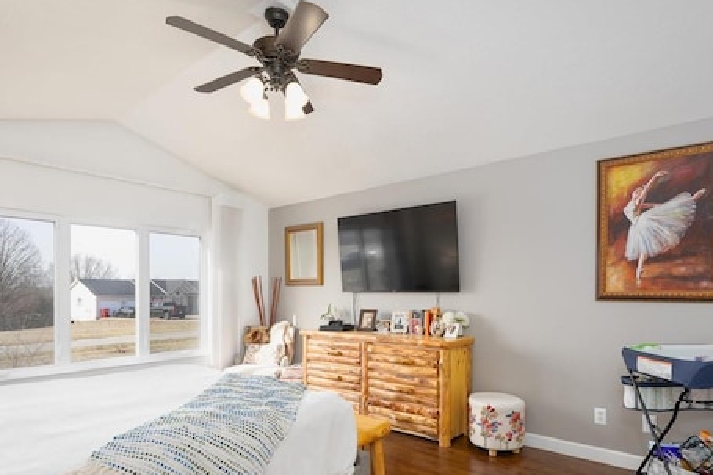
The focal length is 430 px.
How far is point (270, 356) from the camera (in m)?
4.934
